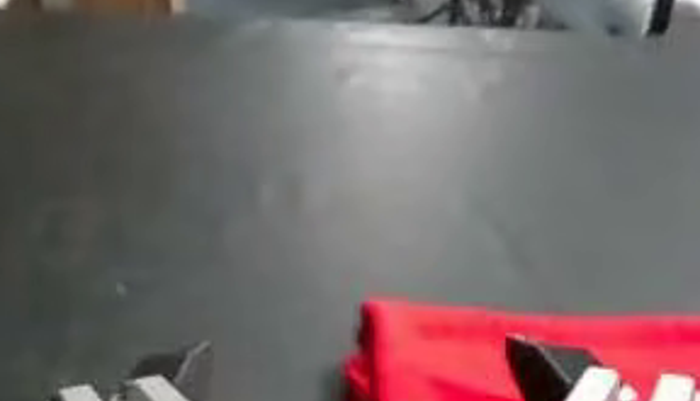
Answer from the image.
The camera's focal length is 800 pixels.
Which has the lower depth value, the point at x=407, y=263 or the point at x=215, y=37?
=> point at x=407, y=263
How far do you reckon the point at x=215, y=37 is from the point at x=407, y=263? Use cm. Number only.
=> 24.9
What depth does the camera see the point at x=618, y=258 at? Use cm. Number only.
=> 34.2
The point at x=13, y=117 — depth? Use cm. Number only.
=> 39.2
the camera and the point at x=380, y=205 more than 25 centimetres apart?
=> Yep
